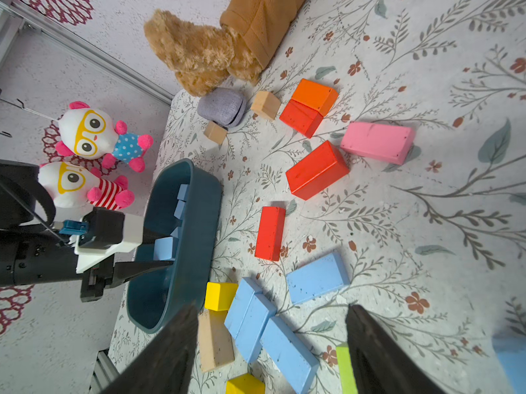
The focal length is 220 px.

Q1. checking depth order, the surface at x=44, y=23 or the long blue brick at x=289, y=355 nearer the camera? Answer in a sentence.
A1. It's the long blue brick at x=289, y=355.

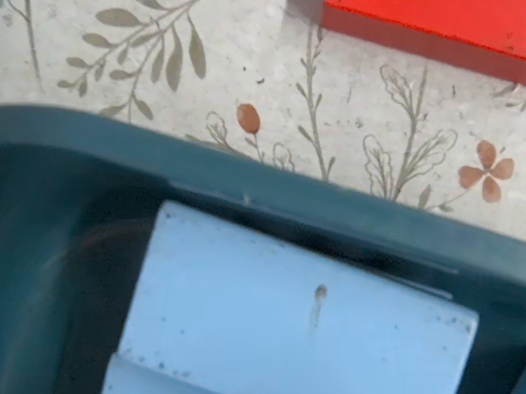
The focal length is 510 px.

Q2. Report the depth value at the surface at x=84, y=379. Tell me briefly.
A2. Estimated at 134 mm.

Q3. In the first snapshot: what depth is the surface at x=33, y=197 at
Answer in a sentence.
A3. It's about 245 mm away.

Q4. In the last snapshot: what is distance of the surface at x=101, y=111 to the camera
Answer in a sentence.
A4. The camera is 134 mm from the surface at x=101, y=111.

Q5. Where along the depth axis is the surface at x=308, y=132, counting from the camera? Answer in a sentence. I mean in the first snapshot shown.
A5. It's roughly 271 mm from the lens.

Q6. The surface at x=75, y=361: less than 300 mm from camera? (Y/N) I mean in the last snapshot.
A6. Y

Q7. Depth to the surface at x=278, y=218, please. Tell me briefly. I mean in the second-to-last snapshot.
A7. Roughly 269 mm from the viewpoint.

